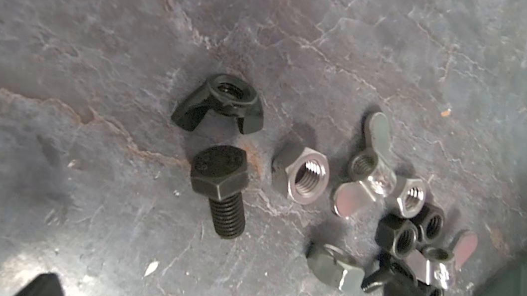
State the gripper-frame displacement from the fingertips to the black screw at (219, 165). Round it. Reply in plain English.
0 cm right, 1 cm up and 4 cm forward in the hand's frame.

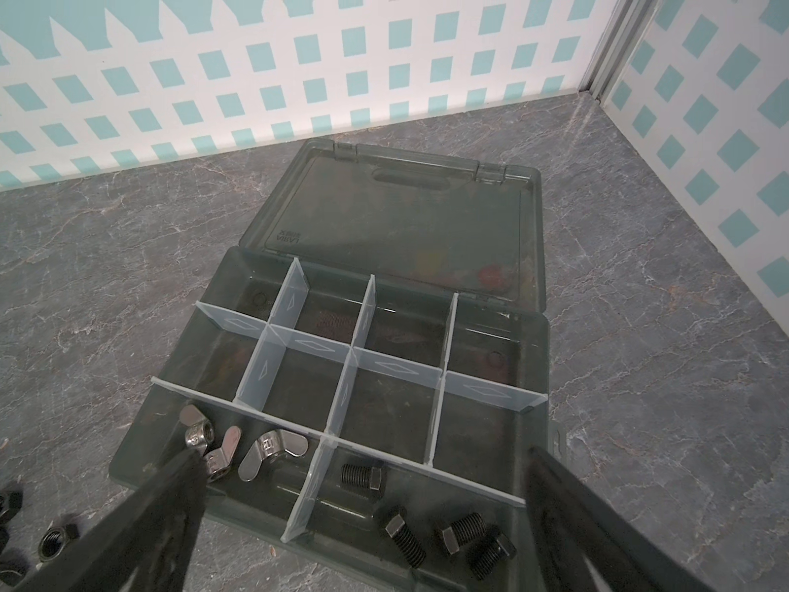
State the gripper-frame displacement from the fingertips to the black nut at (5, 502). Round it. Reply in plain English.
29 cm left, 18 cm down and 10 cm forward in the hand's frame.

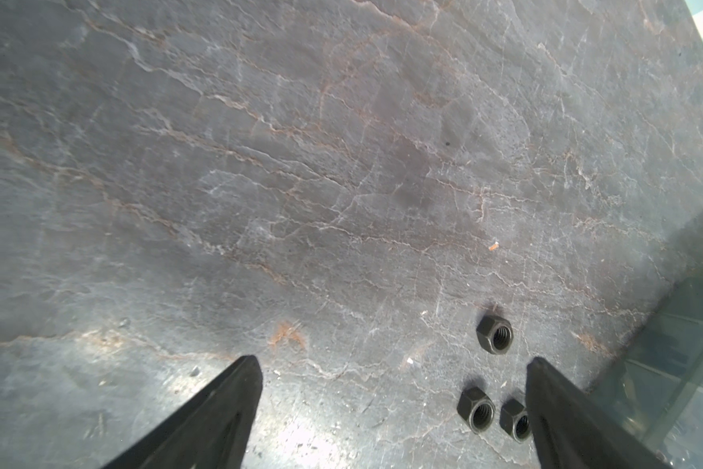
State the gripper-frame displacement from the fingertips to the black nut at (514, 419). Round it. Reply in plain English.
9 cm right, 11 cm down and 4 cm forward in the hand's frame.

